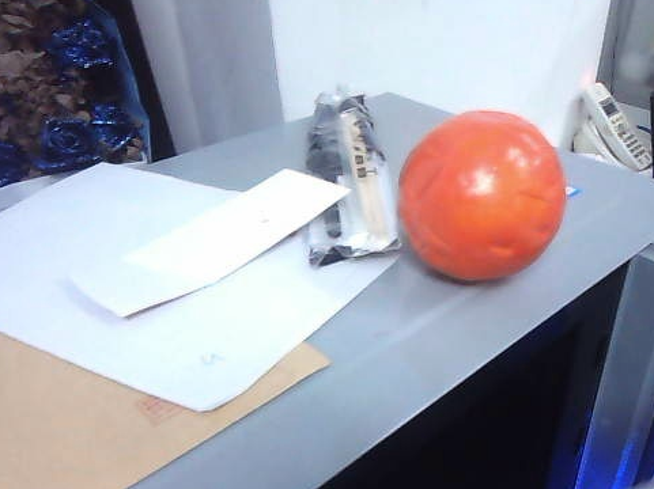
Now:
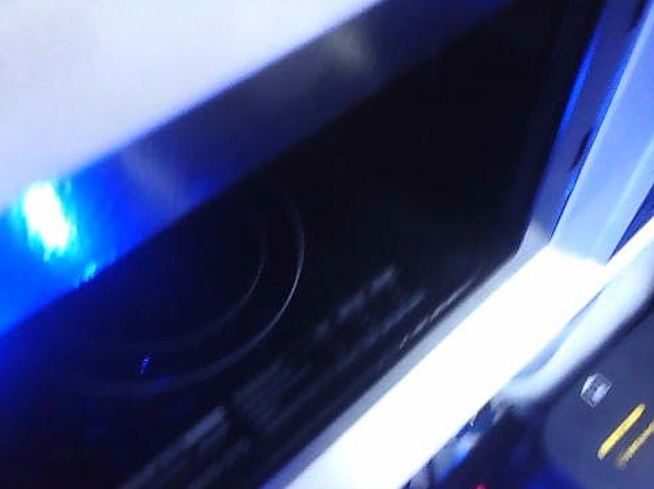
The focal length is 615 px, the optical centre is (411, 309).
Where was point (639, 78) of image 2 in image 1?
[608, 394]
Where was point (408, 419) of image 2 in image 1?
out of view
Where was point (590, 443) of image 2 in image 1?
out of view
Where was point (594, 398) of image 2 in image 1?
out of view
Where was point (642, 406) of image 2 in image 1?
out of view
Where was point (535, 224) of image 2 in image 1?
out of view
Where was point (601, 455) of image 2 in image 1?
out of view
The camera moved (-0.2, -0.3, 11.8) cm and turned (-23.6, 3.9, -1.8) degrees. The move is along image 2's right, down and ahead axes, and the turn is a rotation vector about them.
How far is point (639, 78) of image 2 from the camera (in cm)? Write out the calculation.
Match in image 1: (608, 394)
Lens distortion: small
Without the rotation = (608, 394) rotated by (23.6, -3.9, 1.8) degrees = (568, 142)
Shift in x = 568 - 639 = -71 px
Pixels from centre = 568 - 411 = 157 px
Depth = (focal length * move right - pixels from centre * move ahead) / shift = (615 * (-0.2) - 157 * 11.8) / (-71) = (-123 - 1852.6) / (-71) = -1975.6 / (-71) = 27.8 cm
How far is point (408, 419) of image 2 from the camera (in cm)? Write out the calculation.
Match in image 1: out of view, so can't triangulate
Depth by eye: about 32.4 cm
